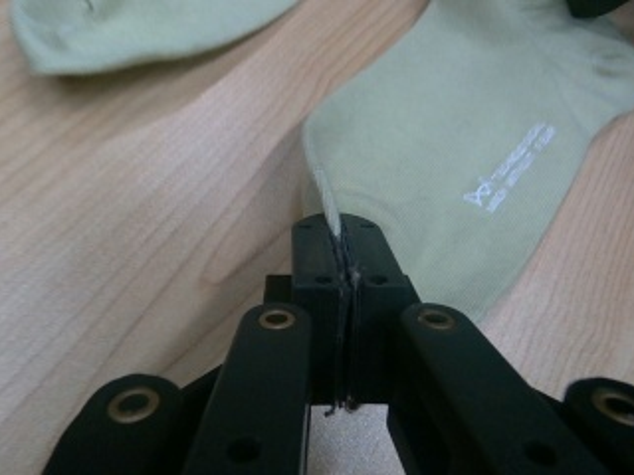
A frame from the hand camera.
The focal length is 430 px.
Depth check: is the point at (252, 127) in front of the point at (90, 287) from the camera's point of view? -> no
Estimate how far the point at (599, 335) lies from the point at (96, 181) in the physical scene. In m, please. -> approx. 0.150 metres
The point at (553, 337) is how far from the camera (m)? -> approx. 0.126 metres
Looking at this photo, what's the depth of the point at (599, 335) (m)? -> approx. 0.130 metres
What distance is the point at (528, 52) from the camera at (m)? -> approx. 0.166 metres
